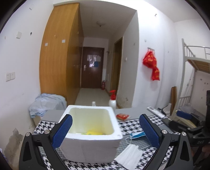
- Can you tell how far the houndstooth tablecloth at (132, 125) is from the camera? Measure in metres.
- 0.445 metres.
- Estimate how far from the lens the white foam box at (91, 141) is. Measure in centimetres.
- 16.1 centimetres.
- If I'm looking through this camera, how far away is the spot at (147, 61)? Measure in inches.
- 49.5 inches.
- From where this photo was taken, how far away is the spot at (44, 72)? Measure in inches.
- 45.5 inches.
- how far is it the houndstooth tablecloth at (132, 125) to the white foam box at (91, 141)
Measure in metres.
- 0.360 metres.
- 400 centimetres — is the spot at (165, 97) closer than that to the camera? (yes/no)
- Yes.
